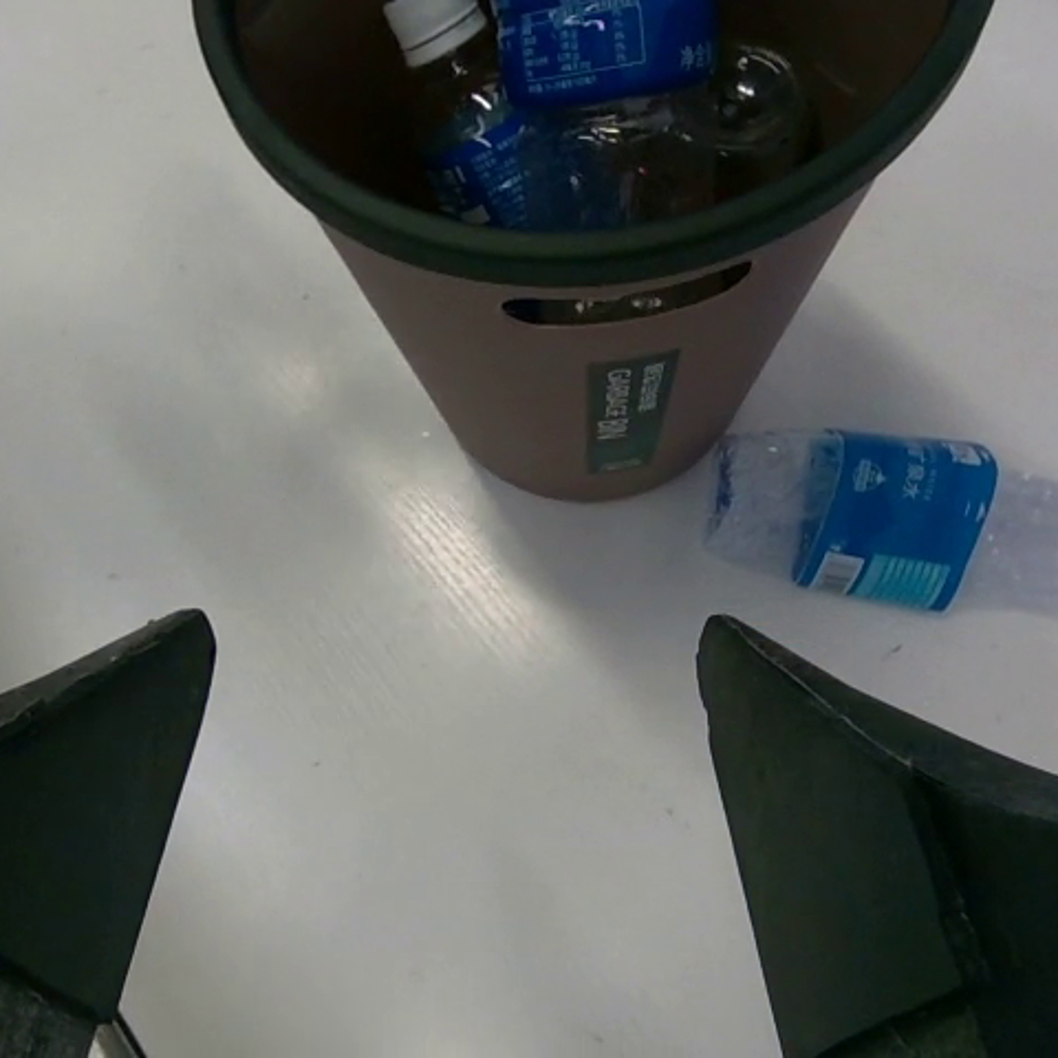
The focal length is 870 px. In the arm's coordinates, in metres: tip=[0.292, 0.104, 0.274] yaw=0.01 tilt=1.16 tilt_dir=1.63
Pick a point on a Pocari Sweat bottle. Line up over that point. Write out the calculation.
Pocari Sweat bottle: at (918, 523)
Spot straight below the gripper: (533, 724)
Offset right in the image ≈ 0.162 m
Offset up in the image ≈ 0.076 m
Image right, in the arm's axes = (cos(yaw), sin(yaw)) = (cos(0.01), sin(0.01)) = (1.000, 0.010)
Image up, in the arm's axes = (-sin(yaw), cos(yaw)) = (-0.010, 1.000)
Move = offset right × image right + offset up × image up = 0.162 × (1.000, 0.010) + 0.076 × (-0.010, 1.000) = (0.161, 0.078) m
Goal = tip + move = (0.292, 0.104) + (0.161, 0.078) = (0.453, 0.182) m
Distance to move = √(0.161² + 0.078²) = 0.179 m
Lined up before moving (within 0.02 m)? 0.179 ≥ 0.02, so no
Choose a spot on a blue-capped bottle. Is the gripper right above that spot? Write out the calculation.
Blue-capped bottle: at (605, 76)
Spot straight below the gripper: (533, 724)
Offset right in the image ≈ 0.033 m
Offset up in the image ≈ 0.164 m
Image right, in the arm's axes = (cos(yaw), sin(yaw)) = (cos(0.01), sin(0.01)) = (1.000, 0.010)
Image up, in the arm's axes = (-sin(yaw), cos(yaw)) = (-0.010, 1.000)
Move = offset right × image right + offset up × image up = 0.033 × (1.000, 0.010) + 0.164 × (-0.010, 1.000) = (0.031, 0.164) m
Goal = tip + move = (0.292, 0.104) + (0.031, 0.164) = (0.323, 0.268) m
Distance to move = √(0.031² + 0.164²) = 0.167 m
Lined up (within 0.02 m)? 0.167 ≥ 0.02, so no
